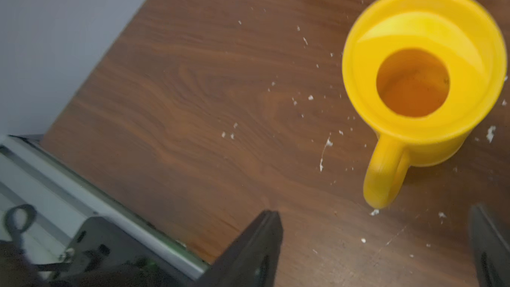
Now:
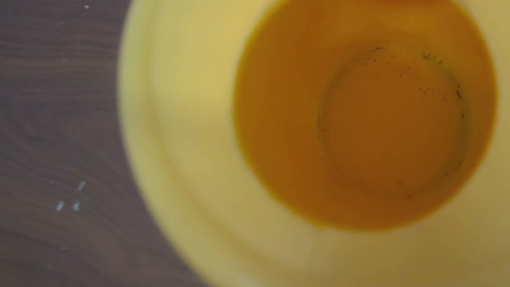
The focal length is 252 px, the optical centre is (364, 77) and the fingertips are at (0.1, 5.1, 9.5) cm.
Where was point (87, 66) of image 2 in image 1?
[239, 57]
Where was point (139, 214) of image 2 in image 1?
[267, 145]
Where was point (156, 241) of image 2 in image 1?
[276, 161]
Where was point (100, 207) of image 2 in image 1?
[245, 138]
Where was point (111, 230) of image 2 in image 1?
[251, 152]
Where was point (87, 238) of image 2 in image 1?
[238, 154]
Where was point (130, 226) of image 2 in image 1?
[262, 151]
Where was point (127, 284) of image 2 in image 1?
[259, 181]
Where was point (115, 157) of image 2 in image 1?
[254, 112]
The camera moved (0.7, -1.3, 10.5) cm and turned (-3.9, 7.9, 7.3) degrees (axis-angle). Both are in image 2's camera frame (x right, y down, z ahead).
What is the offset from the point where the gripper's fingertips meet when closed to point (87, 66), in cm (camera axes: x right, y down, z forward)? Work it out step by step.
Same point in image 1: (239, 57)
Lens distortion: small
Corrected for the turn = (239, 57) rotated by (3.9, -7.9, -7.3) degrees = (188, 57)
Shift in x = 188 − 87 = 101 px
Pixels from centre = 188 − 364 = -176 px
Depth = (focal length × move right − pixels from centre × move ahead) ÷ shift = (252 × 0.7 − (-176) × 10.5) ÷ 101 = (176.4 − (-1848)) ÷ 101 = 2024.4 ÷ 101 = 20.0 cm
Right of the camera = (x − centre x) × depth ÷ focal length = (87 − 364) × 20.0 ÷ 252 = -22.0 cm
Down from the camera = (y − centre y) × depth ÷ focal length = (66 − 77) × 20.0 ÷ 252 = -0.9 cm
From the fingertips = (right, down, depth) − fingertips = (-22.0, -0.9, 20.0) − (0.1, 5.1, 9.5) = (-22.1, -6.0, 10.5) cm
Would closing now pinch that exact spot? no
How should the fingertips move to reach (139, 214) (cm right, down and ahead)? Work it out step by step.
Same point in image 1: (267, 145)
Lens distortion: small
Corrected for the turn = (267, 145) rotated by (3.9, -7.9, -7.3) degrees = (236, 145)
Shift in x = 236 − 139 = 97 px
Pixels from centre = 236 − 364 = -128 px
Depth = (focal length × move right − pixels from centre × move ahead) ÷ shift = (252 × 0.7 − (-128) × 10.5) ÷ 97 = (176.4 − (-1344)) ÷ 97 = 1520.4 ÷ 97 = 15.7 cm
Right of the camera ≈ -14.1 cm
Down from the camera ≈ 8.0 cm
From the fingertips = (right, down, depth) − fingertips = (-14.1, 8.0, 15.7) − (0.1, 5.1, 9.5) = (-14.2, 2.9, 6.2) cm
Would closing now pinch that exact spot? no
